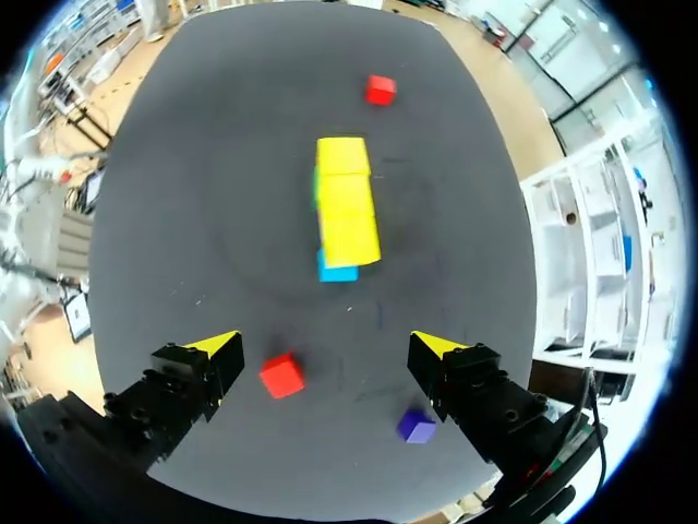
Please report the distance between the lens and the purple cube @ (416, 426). 19.0 centimeters.
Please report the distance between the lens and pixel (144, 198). 20.6 centimeters.
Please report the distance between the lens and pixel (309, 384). 20.9 centimeters.
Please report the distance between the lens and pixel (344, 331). 22.1 centimeters.
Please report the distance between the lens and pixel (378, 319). 22.8 centimeters.
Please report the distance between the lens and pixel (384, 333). 22.6 centimeters.
